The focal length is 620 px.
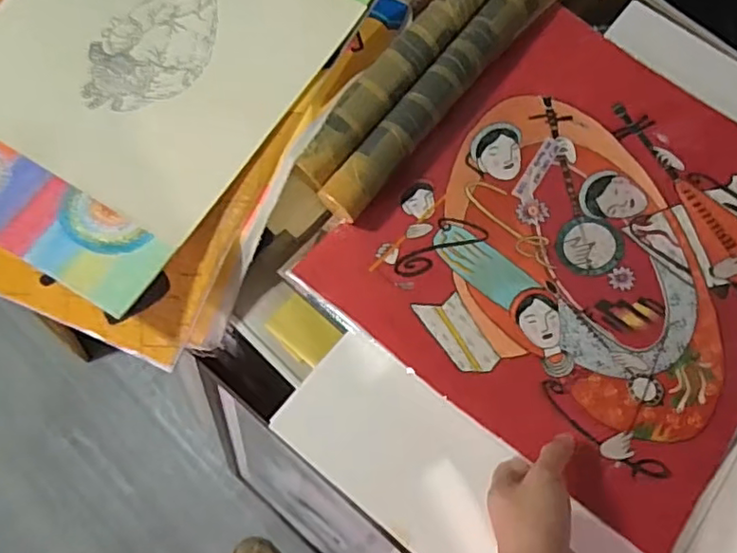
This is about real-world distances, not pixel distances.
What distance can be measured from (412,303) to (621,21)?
0.401 metres

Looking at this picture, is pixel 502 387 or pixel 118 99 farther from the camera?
pixel 118 99

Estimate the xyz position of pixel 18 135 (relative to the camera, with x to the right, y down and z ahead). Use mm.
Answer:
(-313, -130, 605)

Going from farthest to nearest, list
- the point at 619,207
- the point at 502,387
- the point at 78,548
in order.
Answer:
1. the point at 78,548
2. the point at 619,207
3. the point at 502,387

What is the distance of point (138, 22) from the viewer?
0.636 meters

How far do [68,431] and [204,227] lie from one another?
988 mm

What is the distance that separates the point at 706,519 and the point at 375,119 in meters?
0.470

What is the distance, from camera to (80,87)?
0.622m

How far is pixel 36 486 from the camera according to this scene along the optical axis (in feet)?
4.472

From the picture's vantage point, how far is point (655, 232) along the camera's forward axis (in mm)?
571

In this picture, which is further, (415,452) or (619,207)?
(619,207)

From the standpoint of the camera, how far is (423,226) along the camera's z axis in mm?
601

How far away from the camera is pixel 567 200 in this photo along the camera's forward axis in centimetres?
59.5

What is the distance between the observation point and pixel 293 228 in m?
0.615

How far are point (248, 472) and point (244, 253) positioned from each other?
739 millimetres

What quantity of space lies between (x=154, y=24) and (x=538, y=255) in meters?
0.441

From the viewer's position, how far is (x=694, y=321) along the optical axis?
535 millimetres

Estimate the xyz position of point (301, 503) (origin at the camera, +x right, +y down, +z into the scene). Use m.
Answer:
(-0.108, 0.386, 1.092)

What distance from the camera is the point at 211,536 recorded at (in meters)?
1.309

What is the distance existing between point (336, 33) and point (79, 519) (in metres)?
1.142

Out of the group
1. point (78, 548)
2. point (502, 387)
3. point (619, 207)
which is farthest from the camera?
point (78, 548)

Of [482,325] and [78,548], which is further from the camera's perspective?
[78,548]

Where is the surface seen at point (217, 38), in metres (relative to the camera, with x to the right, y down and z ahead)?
(-0.145, -0.236, 0.628)
